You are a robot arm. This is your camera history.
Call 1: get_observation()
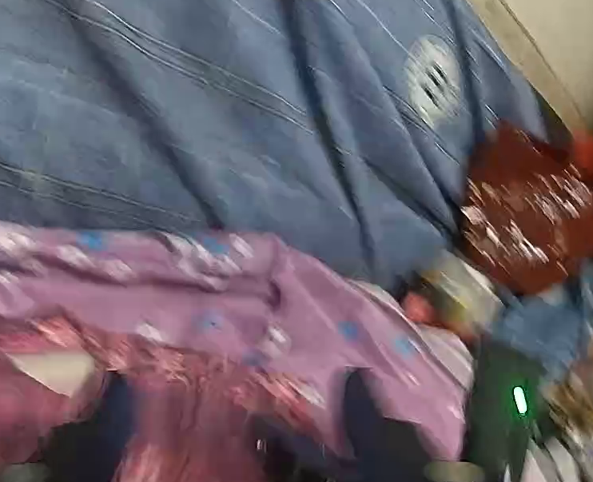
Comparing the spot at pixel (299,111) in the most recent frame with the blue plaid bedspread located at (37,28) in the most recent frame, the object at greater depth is the spot at pixel (299,111) in the most recent frame.
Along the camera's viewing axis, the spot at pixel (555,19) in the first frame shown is 116cm out.
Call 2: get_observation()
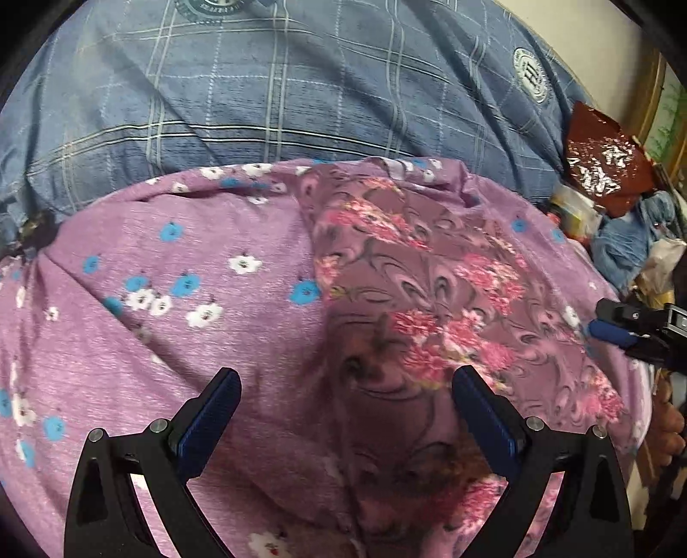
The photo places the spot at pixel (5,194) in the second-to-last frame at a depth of 32cm.
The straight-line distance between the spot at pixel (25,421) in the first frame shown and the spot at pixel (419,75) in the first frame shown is 58cm.
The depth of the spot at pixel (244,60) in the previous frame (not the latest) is 42cm.
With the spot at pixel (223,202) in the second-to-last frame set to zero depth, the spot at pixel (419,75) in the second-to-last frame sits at 15cm.
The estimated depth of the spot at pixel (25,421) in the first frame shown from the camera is 23cm.
